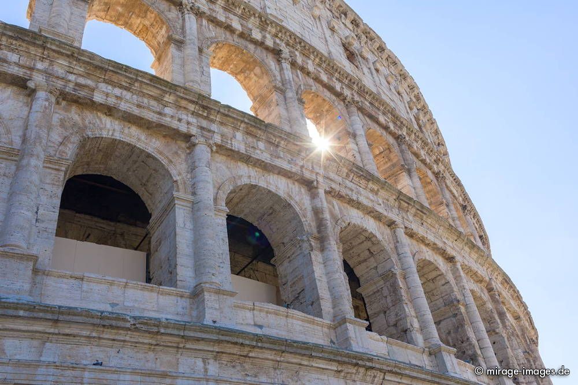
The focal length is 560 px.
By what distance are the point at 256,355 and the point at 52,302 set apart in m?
2.84

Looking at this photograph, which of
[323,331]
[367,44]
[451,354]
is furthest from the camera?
[367,44]

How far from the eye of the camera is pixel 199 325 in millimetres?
7512

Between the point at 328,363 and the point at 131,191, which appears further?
the point at 131,191

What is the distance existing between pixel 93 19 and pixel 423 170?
11.5 metres

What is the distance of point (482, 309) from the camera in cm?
1602

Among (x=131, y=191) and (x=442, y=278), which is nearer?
(x=131, y=191)

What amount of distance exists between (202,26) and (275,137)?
13.1 feet

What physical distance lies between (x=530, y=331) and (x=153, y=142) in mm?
17803

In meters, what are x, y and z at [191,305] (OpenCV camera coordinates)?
(-1.45, 1.67, 8.27)

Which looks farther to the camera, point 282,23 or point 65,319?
point 282,23

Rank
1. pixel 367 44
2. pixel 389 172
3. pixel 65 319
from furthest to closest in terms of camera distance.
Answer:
pixel 367 44 → pixel 389 172 → pixel 65 319

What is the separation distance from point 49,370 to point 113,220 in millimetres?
6641

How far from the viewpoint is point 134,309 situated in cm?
777

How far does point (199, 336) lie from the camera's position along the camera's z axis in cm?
747

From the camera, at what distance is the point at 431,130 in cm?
2445

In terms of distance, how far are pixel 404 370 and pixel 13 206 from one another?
684cm

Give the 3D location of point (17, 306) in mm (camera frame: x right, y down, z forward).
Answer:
(-3118, 1312, 6422)

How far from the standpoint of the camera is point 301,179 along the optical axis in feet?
38.2

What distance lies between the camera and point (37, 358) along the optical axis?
641 centimetres

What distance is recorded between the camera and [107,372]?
22.1ft

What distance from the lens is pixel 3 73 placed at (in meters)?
8.75

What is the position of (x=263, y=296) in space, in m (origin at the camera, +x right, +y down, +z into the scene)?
(-0.51, 2.07, 11.15)
